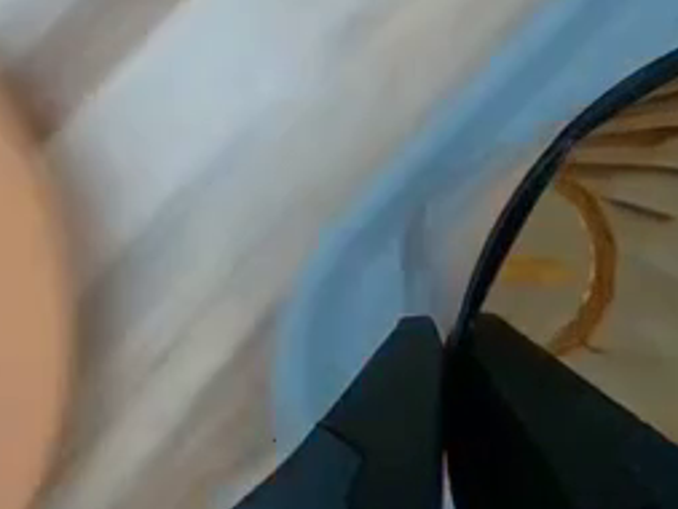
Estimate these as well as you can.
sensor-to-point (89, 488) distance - 31.3 cm.
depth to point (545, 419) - 7.6 cm.
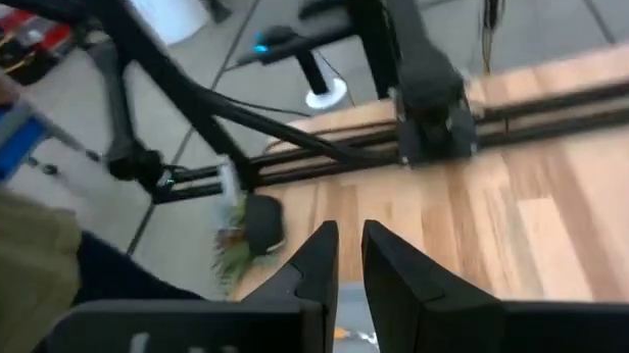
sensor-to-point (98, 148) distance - 274.8 cm.
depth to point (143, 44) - 44.6 cm.
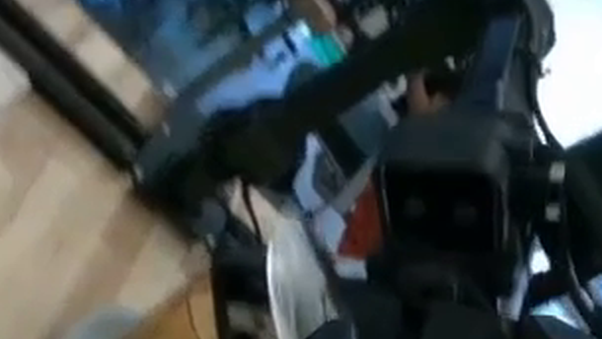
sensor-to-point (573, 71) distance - 489.8 cm.
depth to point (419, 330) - 22.0 cm.
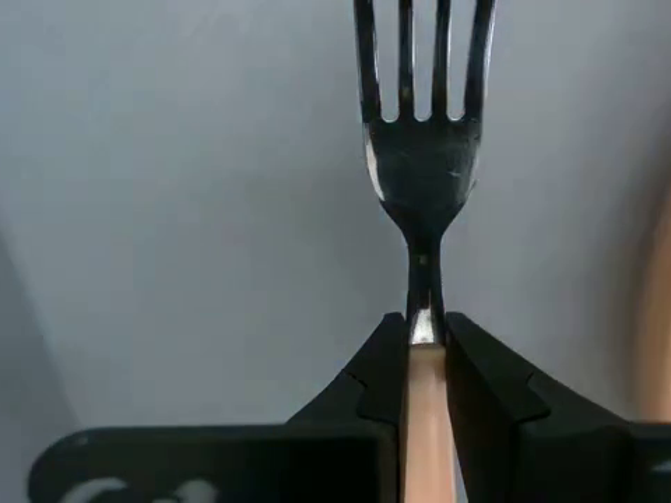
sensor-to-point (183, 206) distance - 10.9 cm.
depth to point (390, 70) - 10.5 cm.
